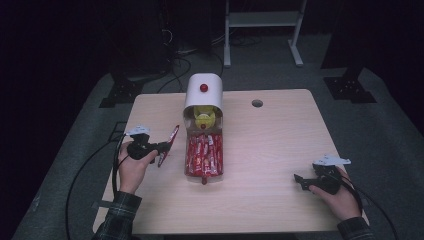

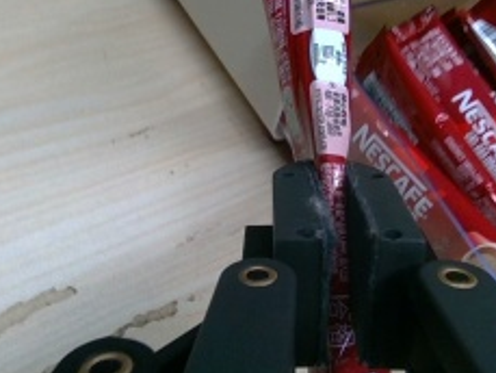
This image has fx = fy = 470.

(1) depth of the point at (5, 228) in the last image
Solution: About 18.7 cm
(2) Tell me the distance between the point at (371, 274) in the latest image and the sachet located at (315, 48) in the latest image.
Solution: About 5.4 cm
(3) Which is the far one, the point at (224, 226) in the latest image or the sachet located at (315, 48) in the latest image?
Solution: The point at (224, 226) in the latest image
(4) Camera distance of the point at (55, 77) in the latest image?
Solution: About 23.1 cm
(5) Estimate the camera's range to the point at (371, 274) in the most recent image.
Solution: About 7.7 cm
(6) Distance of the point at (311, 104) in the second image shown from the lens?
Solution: About 10.5 cm
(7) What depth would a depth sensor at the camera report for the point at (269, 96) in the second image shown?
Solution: About 20.3 cm
